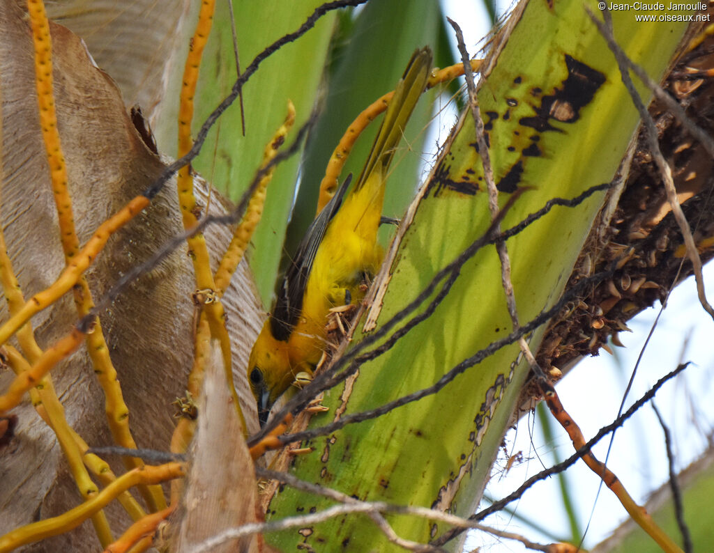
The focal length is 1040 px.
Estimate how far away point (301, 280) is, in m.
0.473
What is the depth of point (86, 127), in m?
0.330
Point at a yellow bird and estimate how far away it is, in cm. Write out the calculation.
Pixel: (330, 258)
Edge pixels: (259, 418), (430, 53)
Apparent span = √((430 - 259)² + (418 - 53)²) = 403 px
Real span ≈ 18.5 cm
Distance = focal length × real span / apparent span = 1040 × 18.5 / 403 = 47.7 cm
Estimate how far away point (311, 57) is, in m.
0.417
